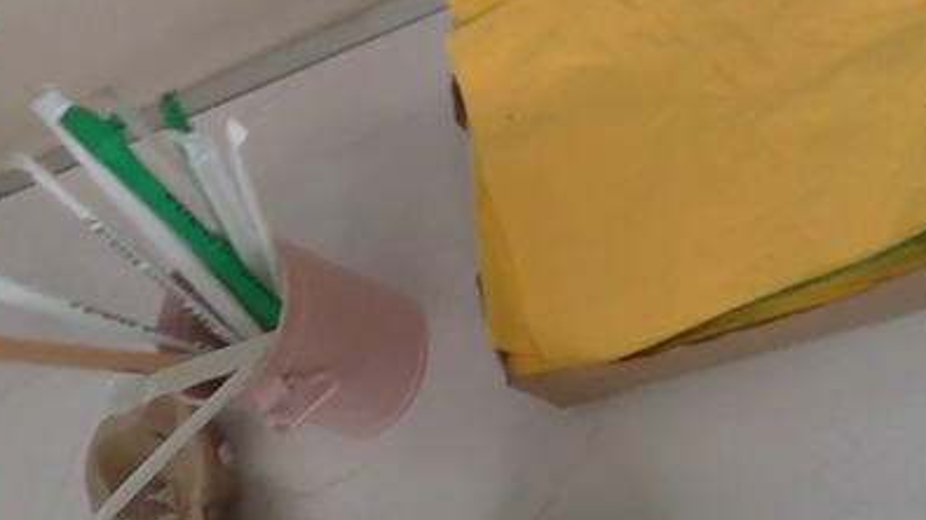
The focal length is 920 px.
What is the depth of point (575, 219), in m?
0.418
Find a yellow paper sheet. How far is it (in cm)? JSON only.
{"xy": [737, 101], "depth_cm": 38.4}
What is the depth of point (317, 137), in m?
0.605
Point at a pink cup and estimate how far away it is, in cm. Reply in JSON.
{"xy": [341, 371], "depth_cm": 46.4}
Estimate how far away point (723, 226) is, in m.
0.375
